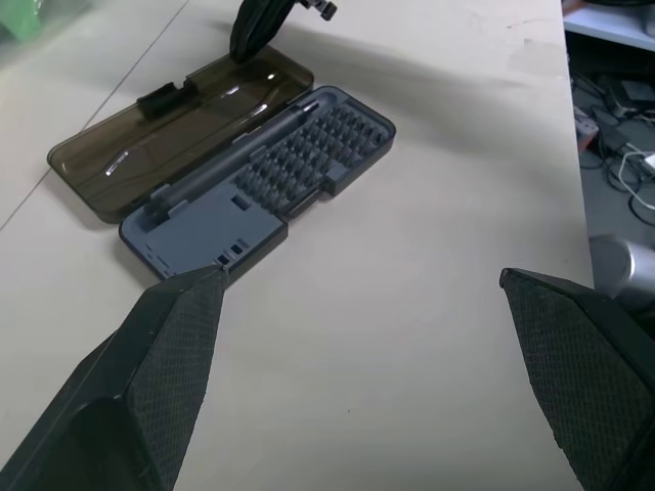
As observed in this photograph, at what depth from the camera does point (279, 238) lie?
26.5 centimetres

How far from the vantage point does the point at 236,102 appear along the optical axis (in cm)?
32.7

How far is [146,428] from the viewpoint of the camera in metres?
0.060

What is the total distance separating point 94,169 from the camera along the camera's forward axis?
28.8cm

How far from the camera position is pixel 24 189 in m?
0.285

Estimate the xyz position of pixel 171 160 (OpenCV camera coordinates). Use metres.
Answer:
(-0.114, -0.063, 0.293)

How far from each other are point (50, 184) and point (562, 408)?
0.333 metres

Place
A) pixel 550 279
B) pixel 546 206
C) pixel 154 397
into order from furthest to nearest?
pixel 546 206 → pixel 550 279 → pixel 154 397

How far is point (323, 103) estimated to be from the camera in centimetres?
32.6

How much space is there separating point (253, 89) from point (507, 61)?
0.249 m

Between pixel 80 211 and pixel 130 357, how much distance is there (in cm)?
26.2

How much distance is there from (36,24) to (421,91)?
35.2 cm

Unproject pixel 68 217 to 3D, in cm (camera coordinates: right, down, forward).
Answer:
(-17.9, -2.0, 27.4)

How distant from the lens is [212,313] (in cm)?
8.9

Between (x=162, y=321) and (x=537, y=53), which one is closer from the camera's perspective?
(x=162, y=321)

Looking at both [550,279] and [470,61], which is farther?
[470,61]

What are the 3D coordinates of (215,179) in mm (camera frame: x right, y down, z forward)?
(-78, -47, 280)

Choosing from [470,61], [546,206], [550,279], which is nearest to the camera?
[550,279]

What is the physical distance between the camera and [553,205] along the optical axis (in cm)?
29.7

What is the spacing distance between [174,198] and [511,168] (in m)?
0.250

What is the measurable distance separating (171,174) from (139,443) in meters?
0.255

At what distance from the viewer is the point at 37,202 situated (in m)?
0.280
